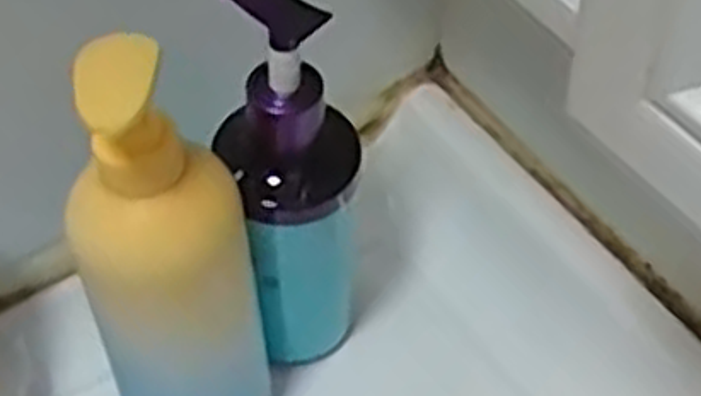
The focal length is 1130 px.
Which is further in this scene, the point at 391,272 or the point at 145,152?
the point at 391,272

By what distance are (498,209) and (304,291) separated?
132 millimetres

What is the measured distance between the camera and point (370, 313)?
63.7 cm

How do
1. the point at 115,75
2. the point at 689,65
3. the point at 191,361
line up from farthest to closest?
the point at 191,361 → the point at 115,75 → the point at 689,65

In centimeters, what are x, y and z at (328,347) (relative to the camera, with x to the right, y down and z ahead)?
(-1.2, 8.0, 61.0)

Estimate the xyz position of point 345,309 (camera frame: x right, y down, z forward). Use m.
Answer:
(-0.003, 0.059, 0.605)

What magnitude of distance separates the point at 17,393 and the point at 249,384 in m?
0.11

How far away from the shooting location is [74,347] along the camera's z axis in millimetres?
602

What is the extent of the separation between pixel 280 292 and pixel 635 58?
1.004 ft

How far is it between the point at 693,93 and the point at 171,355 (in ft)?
1.00

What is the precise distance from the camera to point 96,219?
0.46m

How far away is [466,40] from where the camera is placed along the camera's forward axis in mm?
679

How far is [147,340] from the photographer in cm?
50.4

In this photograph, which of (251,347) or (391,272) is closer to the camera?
(251,347)

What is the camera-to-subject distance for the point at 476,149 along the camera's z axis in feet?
2.14

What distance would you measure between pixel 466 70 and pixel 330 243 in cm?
17.4

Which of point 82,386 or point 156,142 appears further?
point 82,386

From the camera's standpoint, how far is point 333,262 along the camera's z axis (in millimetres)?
573

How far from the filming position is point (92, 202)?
46.3 cm

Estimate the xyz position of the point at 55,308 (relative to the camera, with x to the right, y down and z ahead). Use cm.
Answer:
(-15.9, 6.0, 60.6)

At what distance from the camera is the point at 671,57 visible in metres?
0.28

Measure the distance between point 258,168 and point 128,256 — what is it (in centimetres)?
8.3

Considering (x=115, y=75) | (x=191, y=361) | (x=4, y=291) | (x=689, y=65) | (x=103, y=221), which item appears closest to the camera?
(x=689, y=65)
